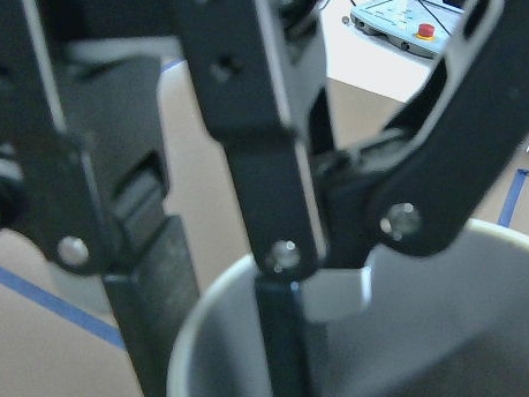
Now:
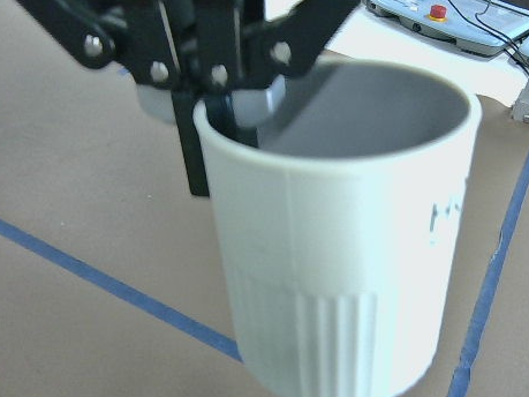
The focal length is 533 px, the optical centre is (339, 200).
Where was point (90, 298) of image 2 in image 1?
[68, 338]
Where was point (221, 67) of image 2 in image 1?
moved
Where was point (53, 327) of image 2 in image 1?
[30, 369]
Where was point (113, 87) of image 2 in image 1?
hidden
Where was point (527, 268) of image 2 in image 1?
hidden
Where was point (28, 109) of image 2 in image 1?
hidden
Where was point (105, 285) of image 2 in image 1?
[84, 324]
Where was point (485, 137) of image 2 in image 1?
hidden
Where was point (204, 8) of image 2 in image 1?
moved
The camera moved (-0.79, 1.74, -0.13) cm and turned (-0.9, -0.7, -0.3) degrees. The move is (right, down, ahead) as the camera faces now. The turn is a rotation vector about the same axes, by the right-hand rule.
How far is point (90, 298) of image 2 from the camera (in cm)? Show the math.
Match in image 1: (68, 338)
Lens distortion: small
Without the rotation = (68, 338) rotated by (0.9, 0.7, 0.3) degrees = (76, 327)
Disparity in y = 327 - 298 = 29 px
Pixels from centre = 327 - 200 = 127 px
Depth = (focal length * move down - pixels from centre * move ahead) / disparity = (533 * 1.74 - 127 * (-0.13)) / 29 = (927.42 - (-16.51)) / 29 = 943.93 / 29 = 32.5 cm
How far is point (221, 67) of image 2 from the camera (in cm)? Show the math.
Match in image 1: it moved, so can't triangulate
Estimated depth ~ 14.4 cm
